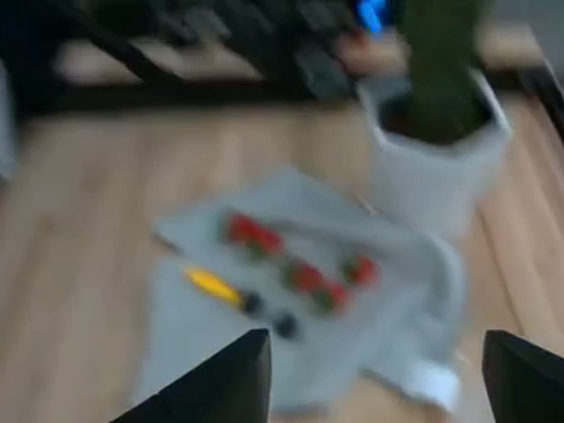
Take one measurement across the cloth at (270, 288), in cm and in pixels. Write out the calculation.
Physical span ≈ 30.9 cm
Edge pixels: (152, 281), (464, 301)
Span in the image = √((464 − 152)² + (301 − 281)²) = 313 px
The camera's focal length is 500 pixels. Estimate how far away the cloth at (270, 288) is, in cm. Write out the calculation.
Distance from the camera = focal length × physical span / span in the image = 500 × 30.9 / 313 = 49.4 cm
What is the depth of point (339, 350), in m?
0.458
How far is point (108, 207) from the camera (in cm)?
59.1
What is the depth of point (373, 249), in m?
0.511
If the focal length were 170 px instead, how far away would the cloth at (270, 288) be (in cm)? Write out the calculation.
Distance from the camera = focal length × physical span / span in the image = 170 × 30.9 / 313 = 16.8 cm
